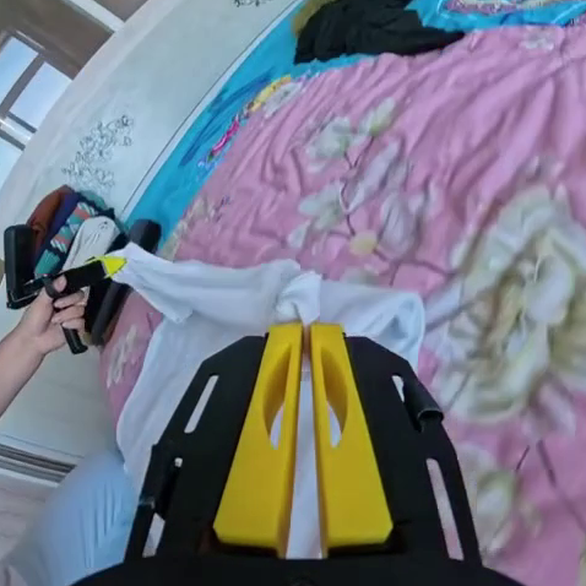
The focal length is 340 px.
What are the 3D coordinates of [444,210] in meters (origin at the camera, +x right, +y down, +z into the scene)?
(0.158, -0.089, 0.338)

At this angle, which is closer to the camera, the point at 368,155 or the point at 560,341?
the point at 560,341

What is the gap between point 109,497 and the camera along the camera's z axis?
0.60 m

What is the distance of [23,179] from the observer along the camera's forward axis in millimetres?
1148

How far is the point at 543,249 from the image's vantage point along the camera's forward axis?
241mm

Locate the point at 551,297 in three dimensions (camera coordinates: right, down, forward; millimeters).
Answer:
(199, -1, 221)

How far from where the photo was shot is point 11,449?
1.42 meters

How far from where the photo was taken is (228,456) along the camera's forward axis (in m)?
0.07

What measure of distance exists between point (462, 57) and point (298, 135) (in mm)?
326

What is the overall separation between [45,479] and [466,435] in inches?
88.75

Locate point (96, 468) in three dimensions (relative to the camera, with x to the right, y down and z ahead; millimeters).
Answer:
(-462, 397, 658)

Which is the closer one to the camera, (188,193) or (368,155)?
(368,155)

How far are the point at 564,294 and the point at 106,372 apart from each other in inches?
37.88

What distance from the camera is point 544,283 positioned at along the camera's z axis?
229mm

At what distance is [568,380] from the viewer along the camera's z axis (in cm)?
18.5

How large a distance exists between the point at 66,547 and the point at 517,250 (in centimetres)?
88.3

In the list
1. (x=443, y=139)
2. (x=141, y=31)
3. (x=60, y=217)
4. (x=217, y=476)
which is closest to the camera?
(x=217, y=476)

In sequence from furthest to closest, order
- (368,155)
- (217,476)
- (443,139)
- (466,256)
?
(368,155), (443,139), (466,256), (217,476)

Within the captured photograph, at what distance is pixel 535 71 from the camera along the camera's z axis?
0.31 m

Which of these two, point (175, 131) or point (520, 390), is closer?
point (520, 390)

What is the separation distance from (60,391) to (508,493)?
1.97 meters

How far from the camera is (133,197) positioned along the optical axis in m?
1.36

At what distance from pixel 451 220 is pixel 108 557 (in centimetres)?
82.1
